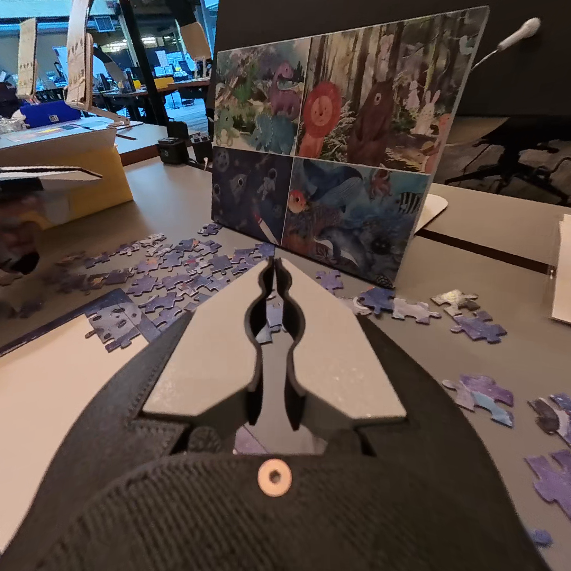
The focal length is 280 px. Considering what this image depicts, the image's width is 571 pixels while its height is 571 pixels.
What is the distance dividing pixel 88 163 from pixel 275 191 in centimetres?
36.3

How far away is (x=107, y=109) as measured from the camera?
4202mm

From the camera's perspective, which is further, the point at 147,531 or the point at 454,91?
the point at 454,91

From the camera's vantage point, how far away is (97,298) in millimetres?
321

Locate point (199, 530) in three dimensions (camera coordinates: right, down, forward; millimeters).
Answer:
(-14, 38, 43)

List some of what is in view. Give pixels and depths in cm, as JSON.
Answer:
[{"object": "grey table", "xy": [483, 355], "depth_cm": 22.6}, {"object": "white board", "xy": [34, 395], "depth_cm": 22.8}]

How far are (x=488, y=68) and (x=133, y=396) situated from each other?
32.6 cm

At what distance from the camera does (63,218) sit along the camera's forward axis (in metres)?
0.329

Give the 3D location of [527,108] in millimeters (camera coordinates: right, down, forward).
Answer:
(185, -136, 221)

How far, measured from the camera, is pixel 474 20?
203 millimetres

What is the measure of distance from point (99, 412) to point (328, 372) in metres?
0.056

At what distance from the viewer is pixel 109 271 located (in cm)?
36.5

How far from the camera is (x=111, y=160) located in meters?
0.496

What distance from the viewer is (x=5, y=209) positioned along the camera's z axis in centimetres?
29.6

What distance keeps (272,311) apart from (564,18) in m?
0.307

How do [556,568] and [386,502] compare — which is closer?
[386,502]

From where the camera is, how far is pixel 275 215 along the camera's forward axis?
14.35 inches
